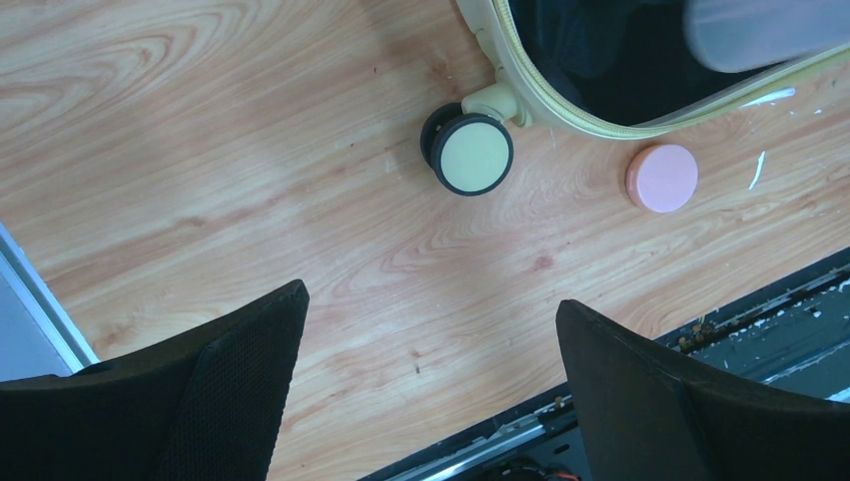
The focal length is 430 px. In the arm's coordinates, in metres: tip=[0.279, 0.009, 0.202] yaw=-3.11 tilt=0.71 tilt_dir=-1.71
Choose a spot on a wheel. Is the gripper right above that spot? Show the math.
Wheel: at (464, 140)
Spot straight below the gripper: (397, 225)
Error right in the image ≈ 0.039 m
Error up in the image ≈ 0.062 m
Image right, in the arm's axes = (cos(yaw), sin(yaw)) = (cos(-3.11), sin(-3.11)) = (-1.000, -0.032)
Image up, in the arm's axes = (-sin(yaw), cos(yaw)) = (0.032, -1.000)
Move = error right * image right + error up * image up = 0.039 * (-1.000, -0.032) + 0.062 * (0.032, -1.000) = (-0.037, -0.063) m
Target = tip + move = (0.279, 0.009) + (-0.037, -0.063) = (0.242, -0.054) m
Length of the move = sqrt((-0.037)^2 + (-0.063)^2) = 0.073 m
Lined up (within 0.02 m)? 0.073 >= 0.02, so no
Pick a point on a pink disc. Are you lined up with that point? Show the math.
Pink disc: at (663, 169)
Spot straight below the gripper: (397, 225)
Error right in the image ≈ 0.210 m
Error up in the image ≈ 0.047 m
Image right, in the arm's axes = (cos(yaw), sin(yaw)) = (cos(-3.11), sin(-3.11)) = (-1.000, -0.032)
Image up, in the arm's axes = (-sin(yaw), cos(yaw)) = (0.032, -1.000)
Move = error right * image right + error up * image up = 0.210 * (-1.000, -0.032) + 0.047 * (0.032, -1.000) = (-0.208, -0.054) m
Target = tip + move = (0.279, 0.009) + (-0.208, -0.054) = (0.071, -0.045) m
Length of the move = sqrt((-0.208)^2 + (-0.054)^2) = 0.215 m
Lined up (within 0.02 m)? 0.215 >= 0.02, so no
